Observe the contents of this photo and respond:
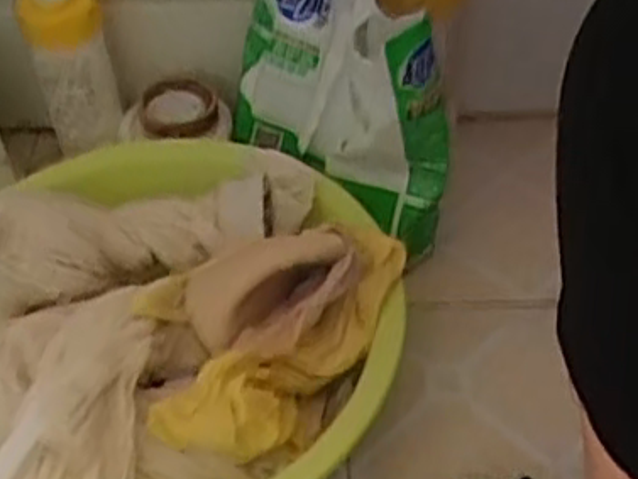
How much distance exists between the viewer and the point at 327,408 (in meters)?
0.718

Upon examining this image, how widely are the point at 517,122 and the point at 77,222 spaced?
50.5 centimetres

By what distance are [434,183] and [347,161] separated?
2.93 inches

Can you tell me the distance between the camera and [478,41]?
3.695 ft

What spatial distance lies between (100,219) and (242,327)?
0.177m

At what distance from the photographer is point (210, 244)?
31.04 inches

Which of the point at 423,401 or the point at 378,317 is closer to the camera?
the point at 378,317

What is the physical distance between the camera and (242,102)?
2.989 feet

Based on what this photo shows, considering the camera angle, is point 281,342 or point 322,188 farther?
point 322,188

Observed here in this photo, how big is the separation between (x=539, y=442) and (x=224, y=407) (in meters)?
0.257

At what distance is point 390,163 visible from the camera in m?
0.808

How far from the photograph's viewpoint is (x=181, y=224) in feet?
2.617

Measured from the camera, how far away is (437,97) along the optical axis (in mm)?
736

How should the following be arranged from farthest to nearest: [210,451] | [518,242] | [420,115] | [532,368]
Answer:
[518,242] → [532,368] → [420,115] → [210,451]

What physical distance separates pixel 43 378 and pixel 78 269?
0.133 metres

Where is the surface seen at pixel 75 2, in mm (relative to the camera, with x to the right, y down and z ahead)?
(-207, -201, 851)

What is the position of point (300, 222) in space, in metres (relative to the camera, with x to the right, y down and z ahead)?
(-0.014, -0.013, 0.780)

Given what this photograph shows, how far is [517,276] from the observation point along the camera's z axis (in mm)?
886

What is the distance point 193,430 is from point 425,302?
0.893ft

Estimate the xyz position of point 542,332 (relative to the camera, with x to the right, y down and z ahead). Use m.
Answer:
(0.191, 0.080, 0.850)

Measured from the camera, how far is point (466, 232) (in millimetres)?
912

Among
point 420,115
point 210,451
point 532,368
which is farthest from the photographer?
point 532,368

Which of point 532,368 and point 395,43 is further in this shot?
point 532,368
